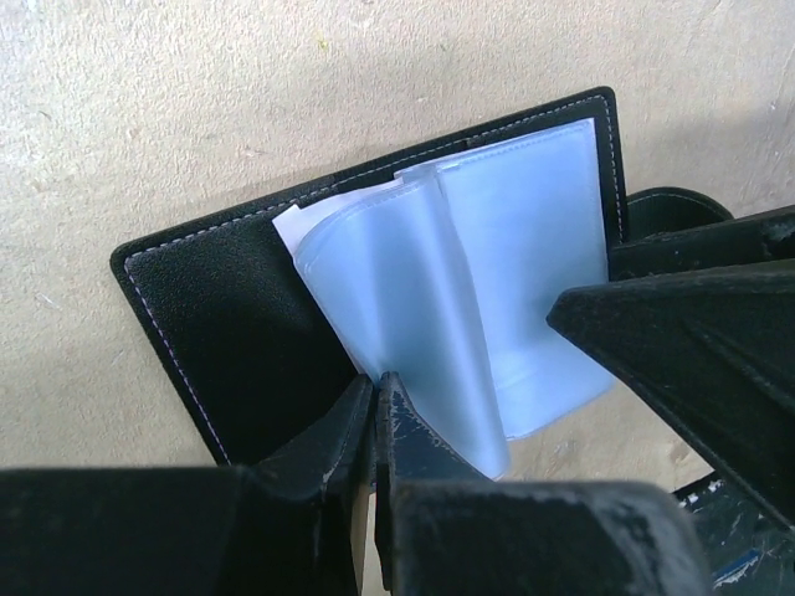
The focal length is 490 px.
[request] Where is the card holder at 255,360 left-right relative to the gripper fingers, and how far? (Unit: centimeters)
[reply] left: 3.4 cm
